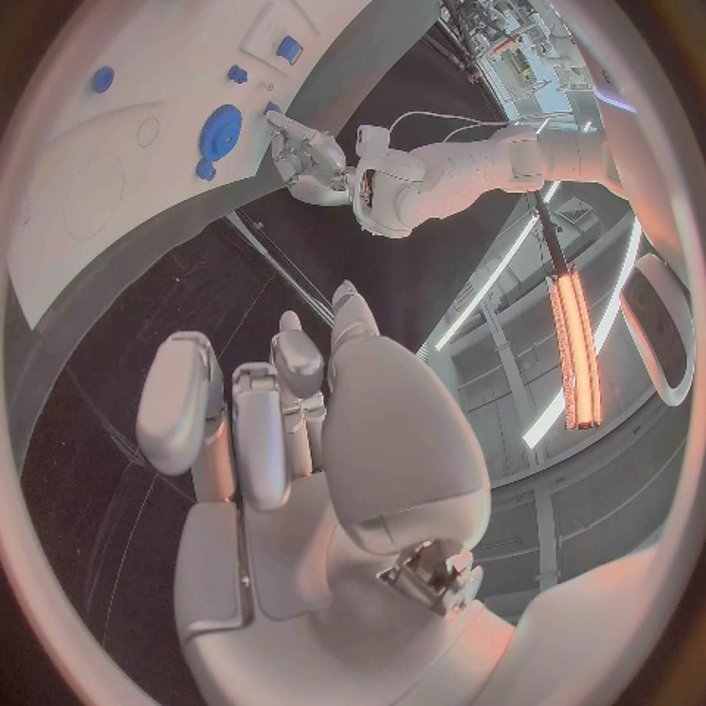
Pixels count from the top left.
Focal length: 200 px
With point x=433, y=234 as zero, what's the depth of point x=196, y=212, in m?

-0.904 meters

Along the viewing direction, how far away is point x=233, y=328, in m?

0.739 meters

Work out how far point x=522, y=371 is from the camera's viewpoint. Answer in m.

2.201 meters

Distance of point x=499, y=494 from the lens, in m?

1.242 meters

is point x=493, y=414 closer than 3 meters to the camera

Yes

